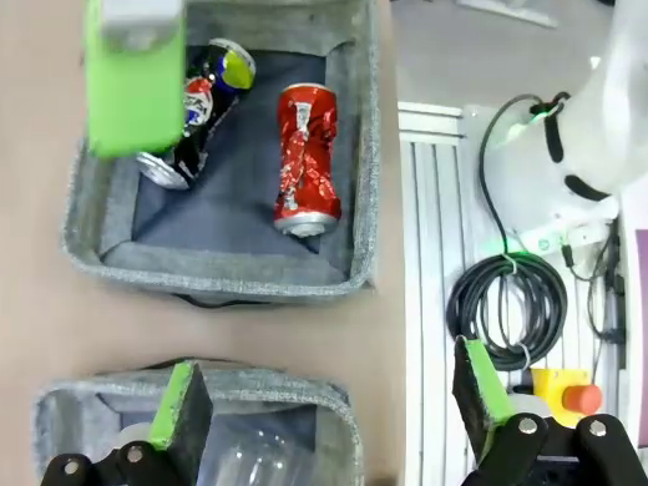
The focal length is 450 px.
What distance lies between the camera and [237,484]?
330 mm

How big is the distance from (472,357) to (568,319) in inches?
19.28

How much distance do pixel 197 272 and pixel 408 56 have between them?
1.230 m

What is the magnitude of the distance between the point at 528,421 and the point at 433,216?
45.8cm

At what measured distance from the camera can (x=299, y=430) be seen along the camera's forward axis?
342 mm

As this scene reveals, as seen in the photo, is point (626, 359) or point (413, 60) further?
point (413, 60)

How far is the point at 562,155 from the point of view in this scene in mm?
417

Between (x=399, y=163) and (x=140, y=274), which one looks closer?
(x=140, y=274)

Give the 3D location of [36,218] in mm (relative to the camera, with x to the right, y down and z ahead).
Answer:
(-266, -23, 360)

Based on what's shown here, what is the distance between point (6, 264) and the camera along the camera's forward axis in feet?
1.142

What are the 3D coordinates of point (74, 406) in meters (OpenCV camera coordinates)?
(-0.176, 0.116, 0.271)

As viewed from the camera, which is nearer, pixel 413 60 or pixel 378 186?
pixel 378 186

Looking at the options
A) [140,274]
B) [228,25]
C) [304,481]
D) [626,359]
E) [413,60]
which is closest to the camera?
[140,274]

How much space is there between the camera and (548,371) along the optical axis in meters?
0.488

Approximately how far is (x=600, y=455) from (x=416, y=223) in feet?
1.519

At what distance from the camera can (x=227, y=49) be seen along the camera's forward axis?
35.1 centimetres

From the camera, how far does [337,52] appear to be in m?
0.410

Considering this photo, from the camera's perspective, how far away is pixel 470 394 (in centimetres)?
12.1

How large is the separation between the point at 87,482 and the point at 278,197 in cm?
28.2

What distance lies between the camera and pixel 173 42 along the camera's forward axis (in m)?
0.165

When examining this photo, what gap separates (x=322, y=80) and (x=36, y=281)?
1.063 ft

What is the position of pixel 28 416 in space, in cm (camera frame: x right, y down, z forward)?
(-26.6, 15.8, 32.5)

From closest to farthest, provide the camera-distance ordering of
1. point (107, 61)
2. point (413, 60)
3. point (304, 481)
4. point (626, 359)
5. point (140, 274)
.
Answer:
point (107, 61) < point (140, 274) < point (304, 481) < point (626, 359) < point (413, 60)
